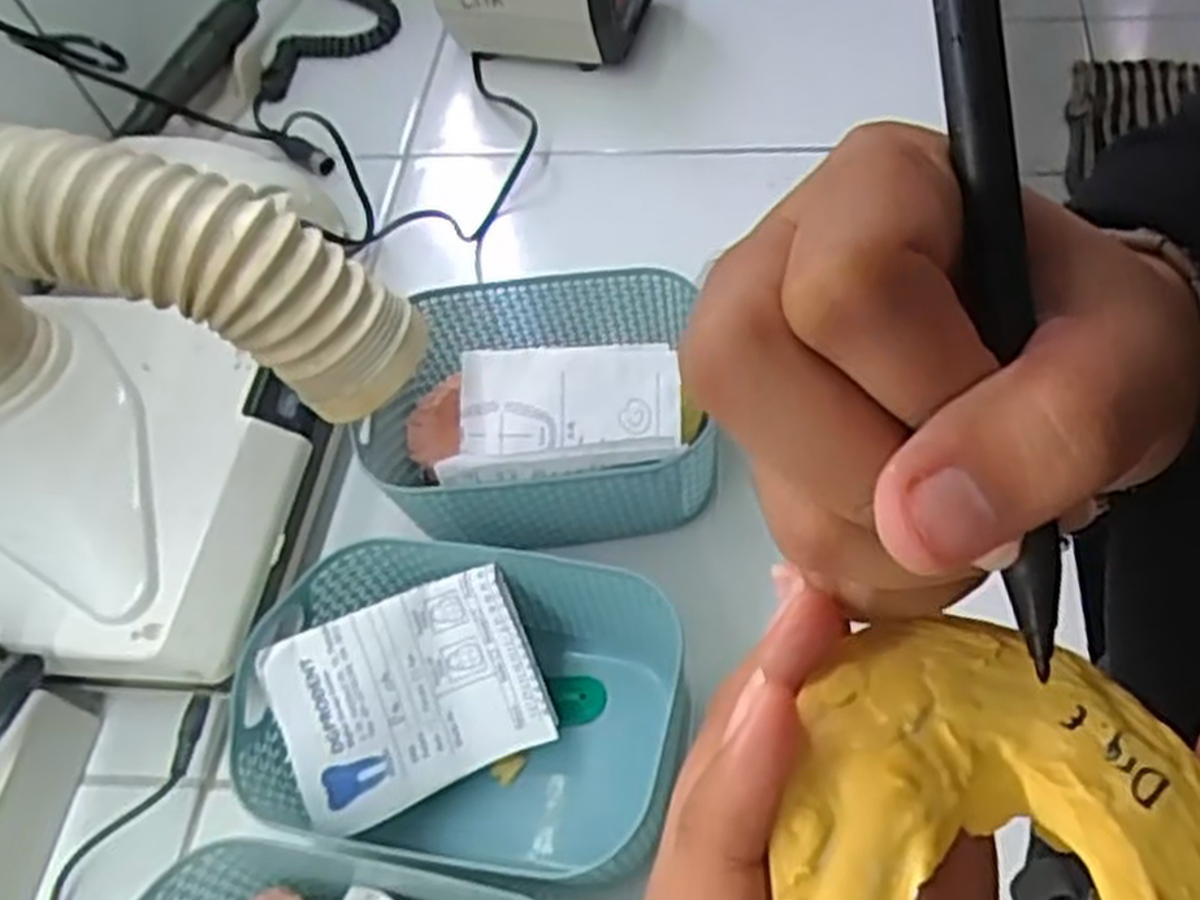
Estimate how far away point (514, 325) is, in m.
0.453
